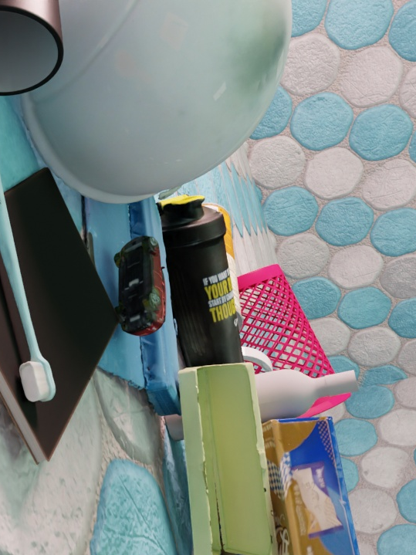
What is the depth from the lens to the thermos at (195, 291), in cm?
85.9
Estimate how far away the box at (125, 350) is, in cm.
68.7
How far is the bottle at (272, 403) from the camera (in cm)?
73.3
